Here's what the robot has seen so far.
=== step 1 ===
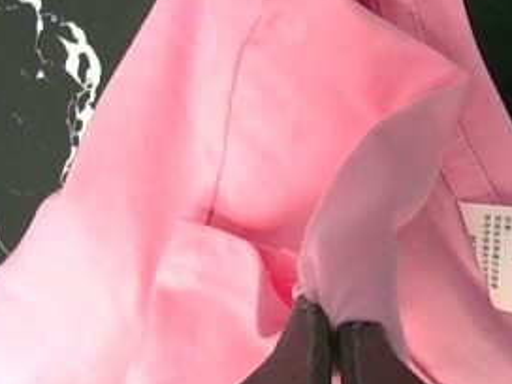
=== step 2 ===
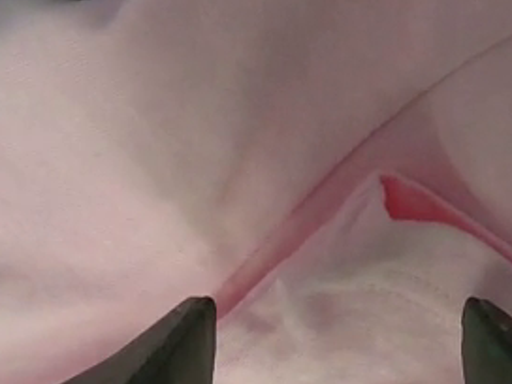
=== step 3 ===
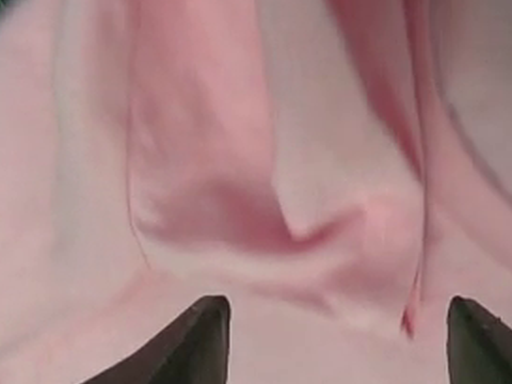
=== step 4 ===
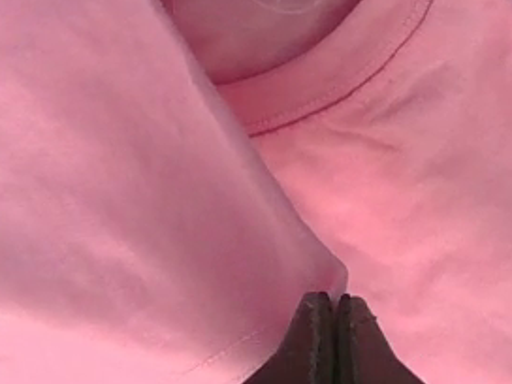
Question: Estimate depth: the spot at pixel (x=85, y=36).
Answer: 0.191 metres.

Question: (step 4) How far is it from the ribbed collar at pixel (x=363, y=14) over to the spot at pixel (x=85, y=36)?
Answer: 0.070 metres.

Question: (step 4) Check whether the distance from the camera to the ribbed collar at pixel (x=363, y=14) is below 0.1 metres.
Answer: No.

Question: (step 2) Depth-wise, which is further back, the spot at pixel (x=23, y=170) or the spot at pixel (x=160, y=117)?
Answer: The spot at pixel (x=23, y=170).

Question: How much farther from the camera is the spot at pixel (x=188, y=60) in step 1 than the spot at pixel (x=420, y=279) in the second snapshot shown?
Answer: 0.102 metres.

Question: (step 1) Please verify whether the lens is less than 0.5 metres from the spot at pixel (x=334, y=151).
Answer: Yes.

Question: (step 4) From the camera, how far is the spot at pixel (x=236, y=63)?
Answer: 0.203 metres.

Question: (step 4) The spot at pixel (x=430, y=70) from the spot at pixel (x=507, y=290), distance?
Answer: 0.077 metres.

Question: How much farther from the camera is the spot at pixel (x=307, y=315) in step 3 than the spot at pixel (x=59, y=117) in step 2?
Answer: 0.125 metres.

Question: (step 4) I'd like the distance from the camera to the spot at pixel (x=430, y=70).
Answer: 0.189 metres.

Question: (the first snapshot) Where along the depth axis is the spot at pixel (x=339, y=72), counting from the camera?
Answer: 0.209 metres.

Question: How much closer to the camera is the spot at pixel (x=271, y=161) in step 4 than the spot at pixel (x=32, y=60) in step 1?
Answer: 0.088 metres.

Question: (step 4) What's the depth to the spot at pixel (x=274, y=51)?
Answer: 0.198 metres.

